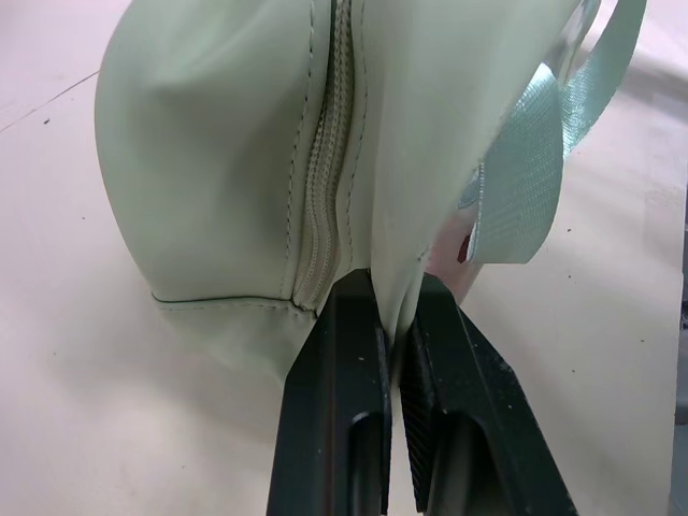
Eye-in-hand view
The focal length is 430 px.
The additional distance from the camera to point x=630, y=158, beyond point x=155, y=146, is 199 millimeters.
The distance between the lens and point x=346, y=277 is 81 millimeters.
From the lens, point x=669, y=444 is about 186 millimeters away.
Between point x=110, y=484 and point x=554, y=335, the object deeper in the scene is point x=554, y=335.
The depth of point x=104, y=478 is 153 millimeters.
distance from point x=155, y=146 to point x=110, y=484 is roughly 129 millimeters
